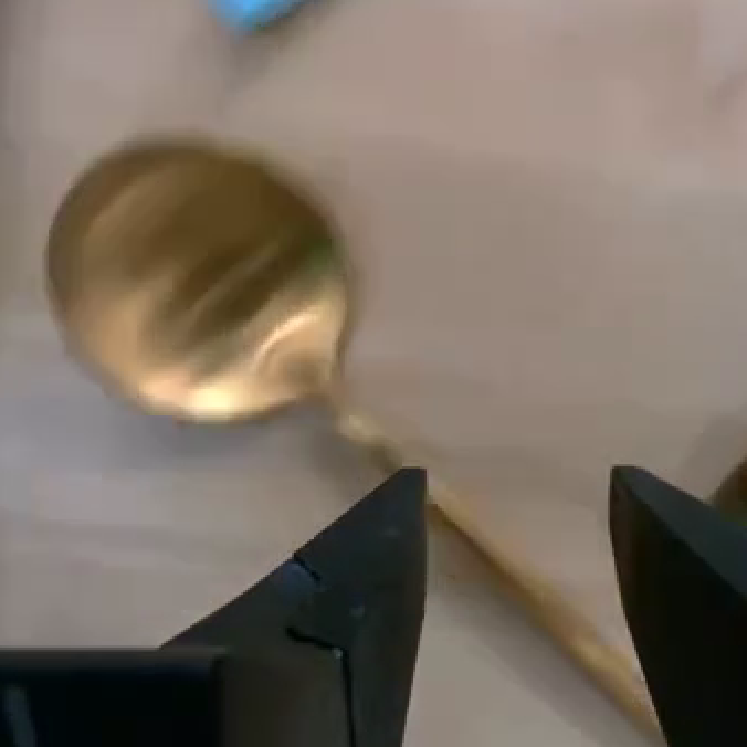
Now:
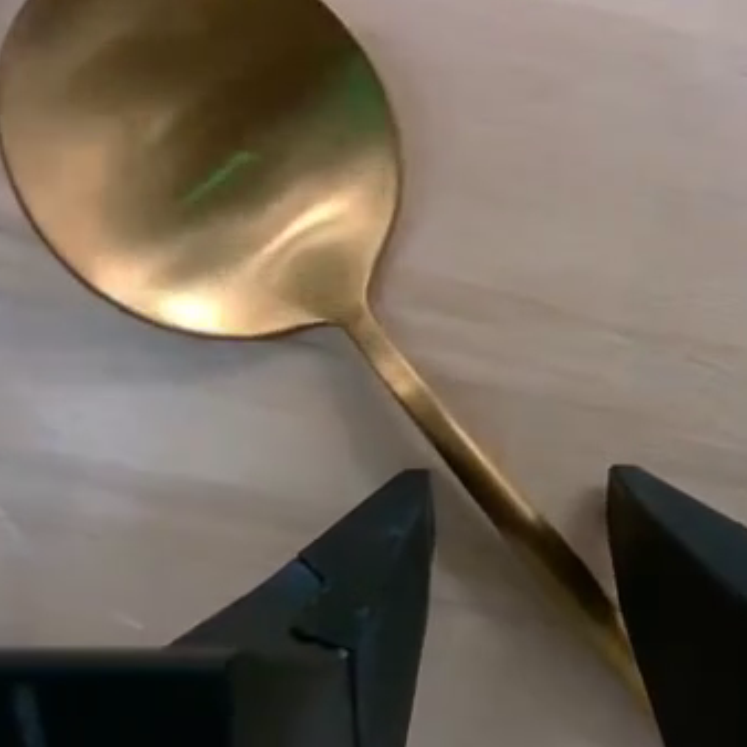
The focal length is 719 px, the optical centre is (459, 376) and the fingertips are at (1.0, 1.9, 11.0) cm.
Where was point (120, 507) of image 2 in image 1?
[141, 559]
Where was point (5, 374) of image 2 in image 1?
[40, 465]
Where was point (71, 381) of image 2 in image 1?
[93, 467]
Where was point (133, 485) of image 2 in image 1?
[152, 544]
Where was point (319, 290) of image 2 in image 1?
[299, 373]
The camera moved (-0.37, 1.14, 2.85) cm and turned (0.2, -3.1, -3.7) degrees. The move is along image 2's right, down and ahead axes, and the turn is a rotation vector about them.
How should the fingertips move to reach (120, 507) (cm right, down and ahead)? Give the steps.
In image 1: (141, 559)
Lens distortion: small
With the camera's turn undone = (141, 559) rotated by (-0.2, 3.1, 3.7) degrees = (175, 538)
Parallax in x = 175 − 120 = 55 px
Pixels from centre = 175 − 459 = -284 px
Depth = (focal length × move right − pixels from centre × move ahead) / parallax = (719 × (-0.37) − (-284) × 2.85) / 55 = (-266.03 − (-809.4)) / 55 = 543.37 / 55 = 9.9 cm
Right of the camera = (x − centre x) × depth / focal length = (120 − 459) × 9.9 / 719 = -4.7 cm
Down from the camera = (y − centre y) × depth / focal length = (507 − 376) × 9.9 / 719 = 1.8 cm
Offset = (right, down, depth) − fingertips = (-4.7, 1.8, 9.9) − (1.0, 1.9, 11.0) = (-5.7, -0.1, -1.1) cm
Between the fingers? no
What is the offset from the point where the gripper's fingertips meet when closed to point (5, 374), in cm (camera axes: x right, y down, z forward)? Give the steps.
In image 1: (40, 465)
Lens distortion: small
With the camera's turn undone = (40, 465) rotated by (-0.2, 3.1, 3.7) degrees = (86, 440)
Parallax in x = 86 − 5 = 81 px
Pixels from centre = 86 − 459 = -373 px
Depth = (focal length × move right − pixels from centre × move ahead) / parallax = (719 × (-0.37) − (-373) × 2.85) / 81 = (-266.03 − (-1063.05)) / 81 = 797.02 / 81 = 9.8 cm
Right of the camera = (x − centre x) × depth / focal length = (5 − 459) × 9.8 / 719 = -6.2 cm
Down from the camera = (y − centre y) × depth / focal length = (374 − 376) × 9.8 / 719 = 0.0 cm
Offset = (right, down, depth) − fingertips = (-6.2, 0.0, 9.8) − (1.0, 1.9, 11.0) = (-7.2, -1.9, -1.2) cm
Between the fingers? no
